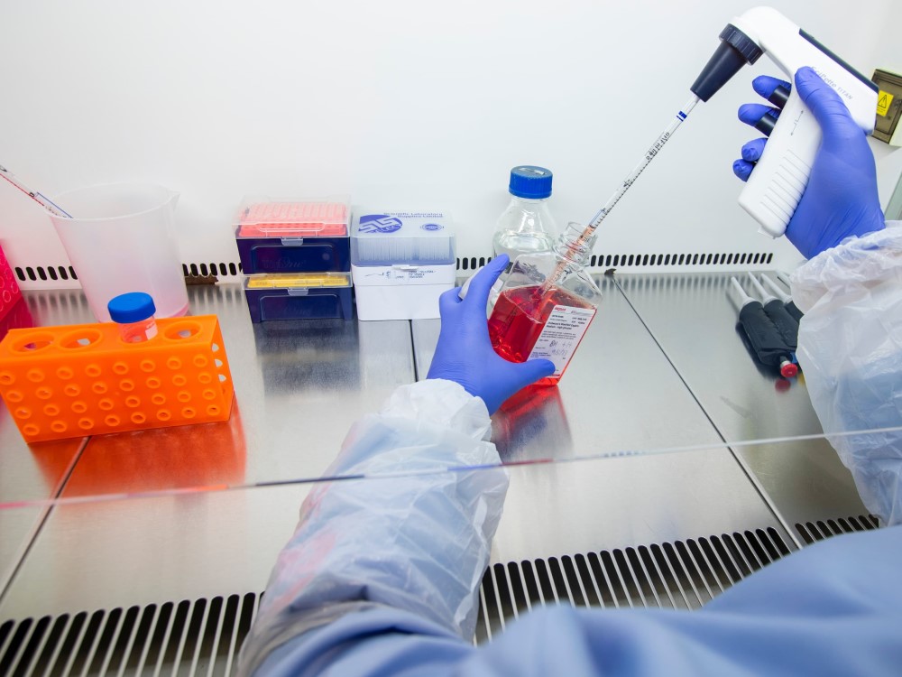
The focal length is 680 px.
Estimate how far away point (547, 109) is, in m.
0.691
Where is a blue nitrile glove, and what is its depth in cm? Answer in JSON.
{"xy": [831, 170], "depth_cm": 56.8}
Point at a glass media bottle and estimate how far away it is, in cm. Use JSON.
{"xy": [547, 304], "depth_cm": 60.5}
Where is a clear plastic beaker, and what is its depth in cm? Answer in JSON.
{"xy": [123, 245], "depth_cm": 62.2}
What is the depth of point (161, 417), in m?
0.558
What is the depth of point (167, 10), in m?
0.604
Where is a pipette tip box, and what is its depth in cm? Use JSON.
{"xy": [293, 236], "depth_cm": 64.6}
